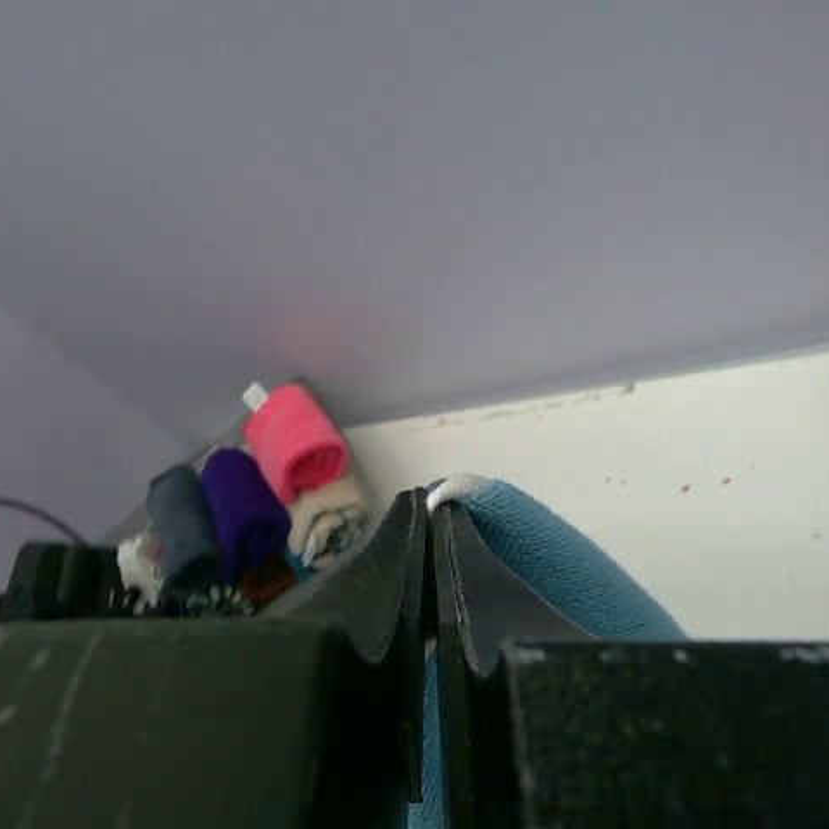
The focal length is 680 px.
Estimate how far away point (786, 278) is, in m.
0.602
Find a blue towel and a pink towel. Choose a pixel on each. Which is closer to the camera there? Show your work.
Blue towel: at (548, 553), depth: about 14.0 cm
Pink towel: at (297, 448), depth: about 72.1 cm
Comparison: 14.0 < 72.1
Closer to the camera: blue towel
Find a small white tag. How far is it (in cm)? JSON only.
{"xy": [256, 396], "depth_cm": 82.9}
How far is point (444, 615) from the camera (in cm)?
8.1
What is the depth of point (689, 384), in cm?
69.6
